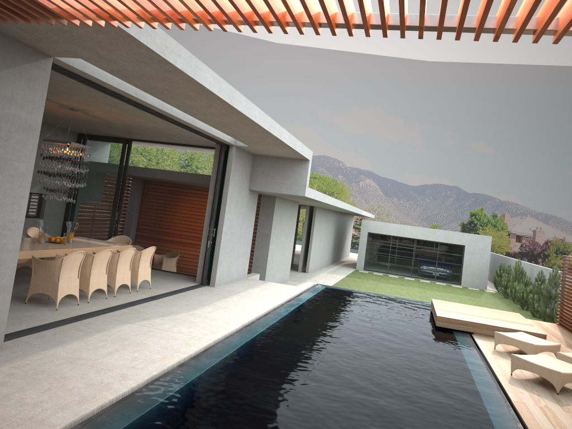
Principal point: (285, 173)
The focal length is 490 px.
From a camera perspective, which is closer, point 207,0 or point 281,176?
point 207,0

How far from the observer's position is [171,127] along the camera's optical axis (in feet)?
32.4

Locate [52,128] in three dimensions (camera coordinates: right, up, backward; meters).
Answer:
(-5.89, 1.13, -12.43)

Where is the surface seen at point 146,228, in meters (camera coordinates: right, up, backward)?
(-4.71, -1.86, -16.69)

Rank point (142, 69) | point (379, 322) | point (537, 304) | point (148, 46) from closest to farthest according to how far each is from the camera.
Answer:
point (148, 46) → point (142, 69) → point (379, 322) → point (537, 304)

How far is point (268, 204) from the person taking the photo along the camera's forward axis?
15413 mm

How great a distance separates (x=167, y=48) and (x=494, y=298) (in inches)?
830

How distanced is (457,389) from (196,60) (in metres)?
5.10

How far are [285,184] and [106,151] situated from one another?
16.0 ft

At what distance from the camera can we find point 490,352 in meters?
8.30

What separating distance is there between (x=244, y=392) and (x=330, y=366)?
1.66 metres

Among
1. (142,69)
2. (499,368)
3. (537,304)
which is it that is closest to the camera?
(142,69)

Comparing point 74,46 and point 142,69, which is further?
point 142,69

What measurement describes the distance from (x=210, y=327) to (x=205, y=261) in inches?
145

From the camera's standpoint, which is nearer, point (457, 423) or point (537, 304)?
point (457, 423)

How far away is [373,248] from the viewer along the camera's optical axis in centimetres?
2736

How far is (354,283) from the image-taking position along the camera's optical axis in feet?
67.6

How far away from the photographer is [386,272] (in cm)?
2701

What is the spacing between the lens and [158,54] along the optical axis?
495cm

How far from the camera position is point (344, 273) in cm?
2386

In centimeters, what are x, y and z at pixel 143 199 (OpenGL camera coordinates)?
(-485, -89, -1684)

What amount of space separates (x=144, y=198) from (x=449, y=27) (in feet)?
49.5

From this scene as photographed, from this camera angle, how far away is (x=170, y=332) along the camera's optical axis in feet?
22.8
